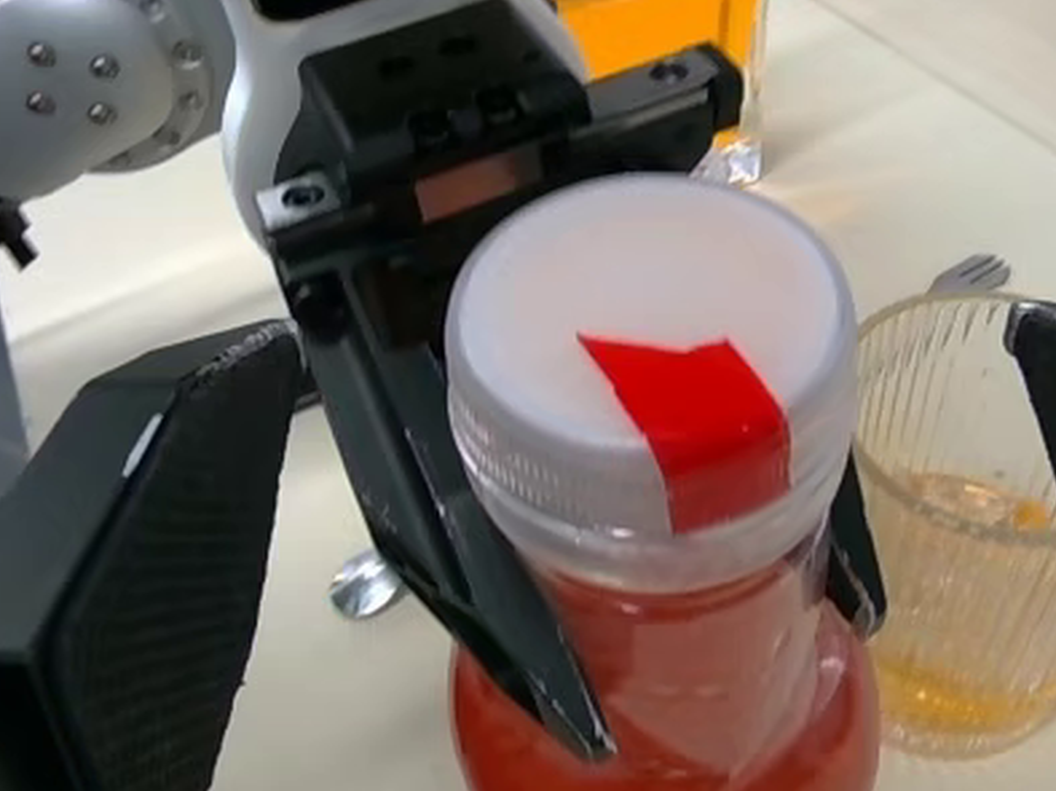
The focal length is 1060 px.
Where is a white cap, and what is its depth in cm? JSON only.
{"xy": [649, 261], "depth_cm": 9.7}
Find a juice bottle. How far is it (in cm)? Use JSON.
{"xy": [649, 403], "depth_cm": 8.4}
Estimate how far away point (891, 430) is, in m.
0.244
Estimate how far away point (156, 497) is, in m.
0.068
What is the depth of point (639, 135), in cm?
15.1
